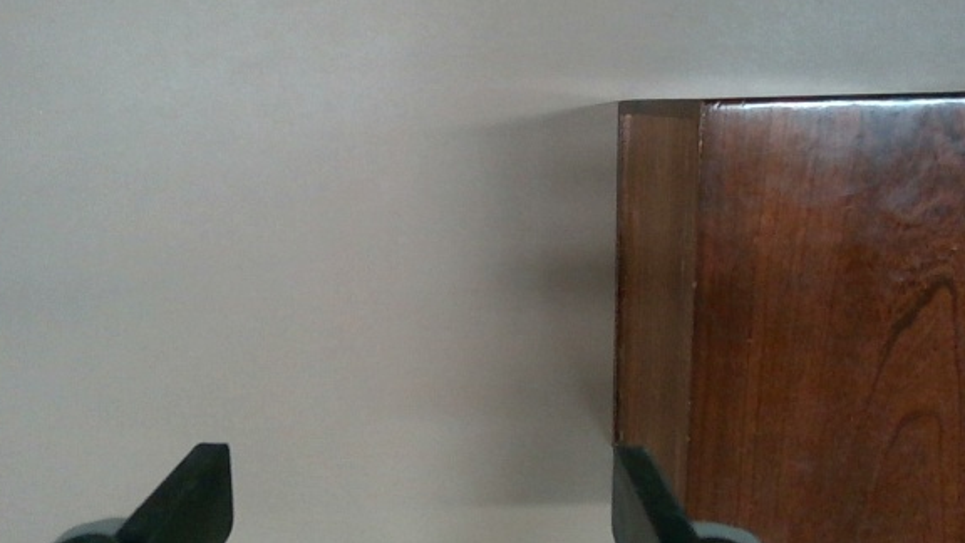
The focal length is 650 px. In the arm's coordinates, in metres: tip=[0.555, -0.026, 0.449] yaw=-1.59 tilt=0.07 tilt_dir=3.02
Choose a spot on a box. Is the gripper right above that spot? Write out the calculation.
Box: pixel (826, 347)
Spot straight below the gripper: (455, 225)
Gap right in the image ≈ 0.241 m
Gap up in the image ≈ -0.052 m
Image right, in the arm's axes = (cos(yaw), sin(yaw)) = (cos(-1.59), sin(-1.59)) = (-0.019, -1.000)
Image up, in the arm's axes = (-sin(yaw), cos(yaw)) = (1.000, -0.019)
Move = gap right × image right + gap up × image up = 0.241 × (-0.019, -1.000) + (-0.052) × (1.000, -0.019) = (-0.057, -0.240) m
Goal = tip + move = (0.555, -0.026) + (-0.057, -0.240) = (0.498, -0.266) m
Distance to move = √((-0.057)² + (-0.240)²) = 0.247 m
Lined up (within 0.02 m)? 0.247 ≥ 0.02, so no
